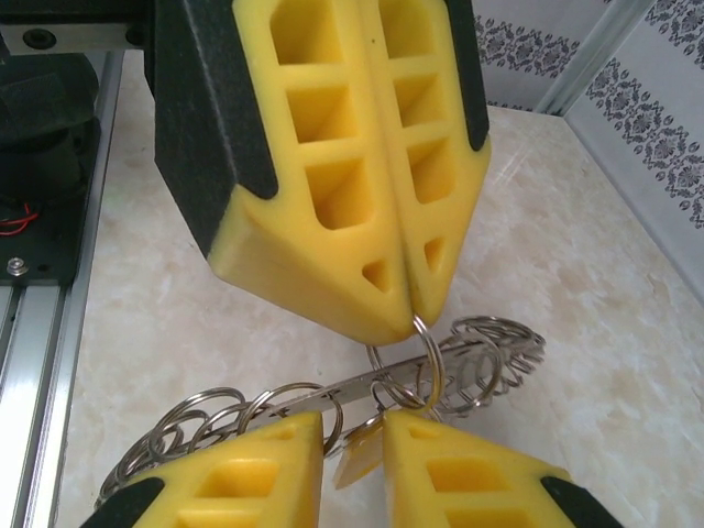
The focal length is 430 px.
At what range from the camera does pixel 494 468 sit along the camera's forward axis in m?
0.07

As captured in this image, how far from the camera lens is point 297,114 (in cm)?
6.6

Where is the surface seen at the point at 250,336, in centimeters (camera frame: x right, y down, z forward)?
(-8.3, 5.5, 35.3)

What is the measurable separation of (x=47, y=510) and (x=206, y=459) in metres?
0.26

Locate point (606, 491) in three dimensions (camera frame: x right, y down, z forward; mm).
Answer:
(217, 190, 365)

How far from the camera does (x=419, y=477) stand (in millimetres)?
64

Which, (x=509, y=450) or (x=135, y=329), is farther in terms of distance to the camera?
(x=135, y=329)

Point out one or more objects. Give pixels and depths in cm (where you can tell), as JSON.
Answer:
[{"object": "keyring", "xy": [352, 387]}, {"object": "key", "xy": [355, 457]}, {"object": "table", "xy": [616, 330], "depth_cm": 48.6}]

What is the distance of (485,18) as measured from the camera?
0.67 metres

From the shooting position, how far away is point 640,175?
0.68m

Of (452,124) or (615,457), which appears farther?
(615,457)

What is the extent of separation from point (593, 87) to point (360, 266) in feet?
2.88

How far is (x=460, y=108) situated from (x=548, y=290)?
1.526 ft

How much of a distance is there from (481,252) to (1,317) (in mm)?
445

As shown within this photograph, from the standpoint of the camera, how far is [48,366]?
29.7 cm

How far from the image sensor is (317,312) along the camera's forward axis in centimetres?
8.2

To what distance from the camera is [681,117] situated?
24.68 inches

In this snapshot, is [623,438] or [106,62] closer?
[623,438]
